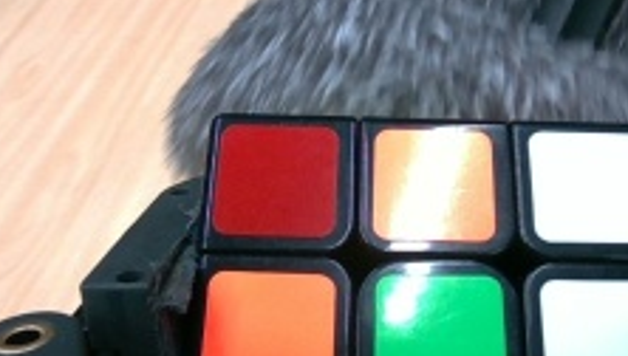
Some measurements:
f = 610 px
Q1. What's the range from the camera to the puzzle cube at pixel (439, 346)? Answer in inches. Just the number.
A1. 2.7

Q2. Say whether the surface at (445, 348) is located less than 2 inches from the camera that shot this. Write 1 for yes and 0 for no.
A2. 0

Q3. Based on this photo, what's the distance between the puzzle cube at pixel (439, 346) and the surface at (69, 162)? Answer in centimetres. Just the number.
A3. 27.1

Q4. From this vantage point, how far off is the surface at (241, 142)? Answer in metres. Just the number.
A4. 0.083

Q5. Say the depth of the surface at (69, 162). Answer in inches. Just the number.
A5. 12.0

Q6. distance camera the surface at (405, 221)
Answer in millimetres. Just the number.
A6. 77

